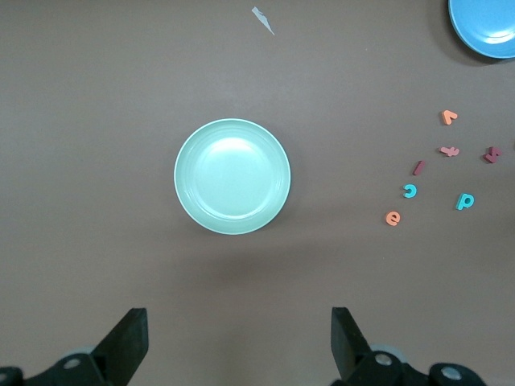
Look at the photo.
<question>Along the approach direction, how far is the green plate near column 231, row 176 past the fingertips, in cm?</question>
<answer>39 cm ahead.</answer>
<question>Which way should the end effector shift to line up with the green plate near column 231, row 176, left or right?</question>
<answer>Should be left.</answer>
